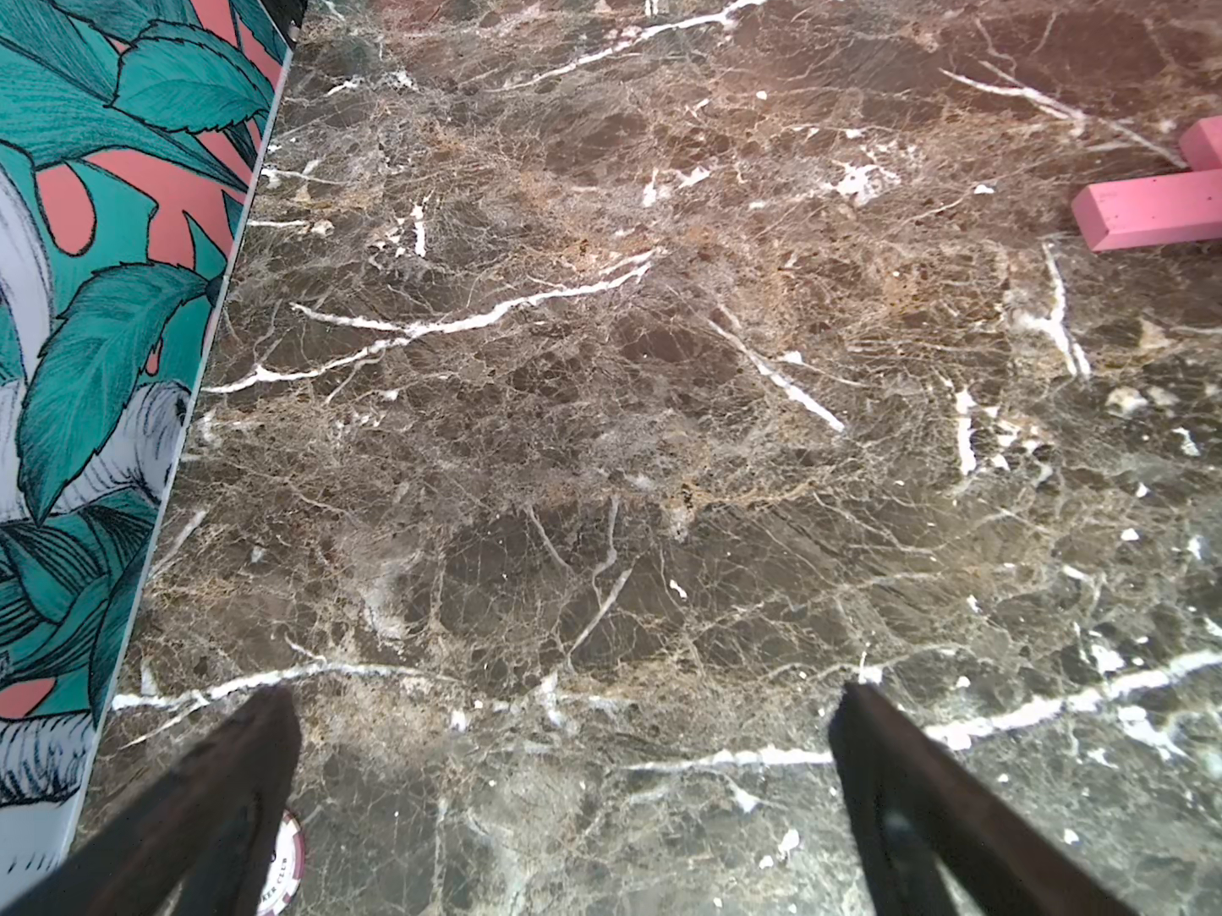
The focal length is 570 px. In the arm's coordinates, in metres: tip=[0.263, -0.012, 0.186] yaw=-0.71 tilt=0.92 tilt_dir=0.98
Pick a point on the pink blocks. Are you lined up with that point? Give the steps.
Pink blocks: pixel (1203, 195)
Going straight down, the gripper lands at: (622, 693)
Gap right in the image ≈ 0.292 m
Gap up in the image ≈ 0.200 m
Image right, in the arm's axes = (cos(yaw), sin(yaw)) = (cos(-0.71), sin(-0.71)) = (0.758, -0.652)
Image up, in the arm's axes = (-sin(yaw), cos(yaw)) = (0.652, 0.758)
Move = gap right × image right + gap up × image up = 0.292 × (0.758, -0.652) + 0.200 × (0.652, 0.758) = (0.352, -0.039) m
Target = tip + move = (0.263, -0.012) + (0.352, -0.039) = (0.615, -0.051) m
Length of the move = √(0.352² + (-0.039)²) = 0.354 m
Lined up (within 0.02 m)? 0.354 ≥ 0.02, so no
